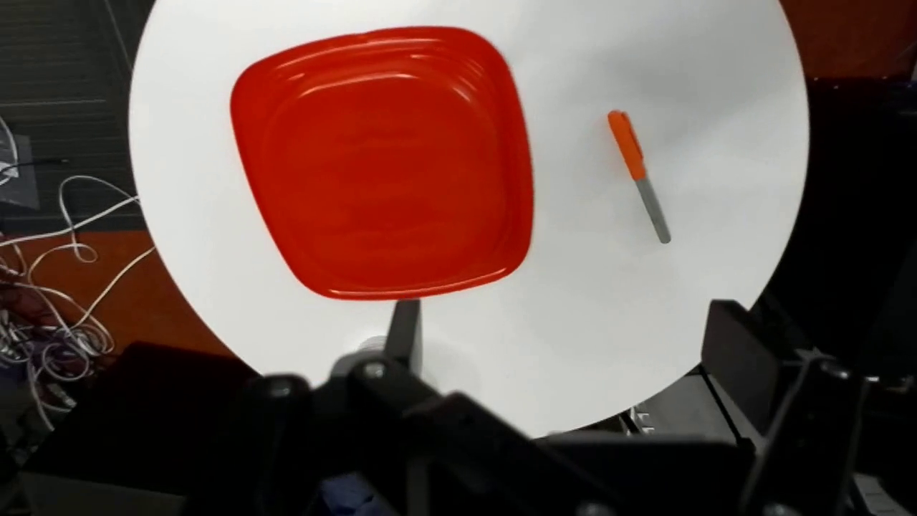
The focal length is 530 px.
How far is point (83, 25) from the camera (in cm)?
111.6
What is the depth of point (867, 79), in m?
1.079
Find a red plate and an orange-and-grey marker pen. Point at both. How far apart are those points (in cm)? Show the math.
Red plate: at (380, 124), depth ≈ 44.0 cm
Orange-and-grey marker pen: at (622, 130), depth ≈ 43.8 cm
Offset across the image ≈ 20.2 cm
Depth offset = 44.0 - 43.8 = 0.2 cm
Straight-line distance = √(offset across the image² + depth offset²) = √(20.2² + 0.2²) = 20.2 cm
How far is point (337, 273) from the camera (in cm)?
51.6
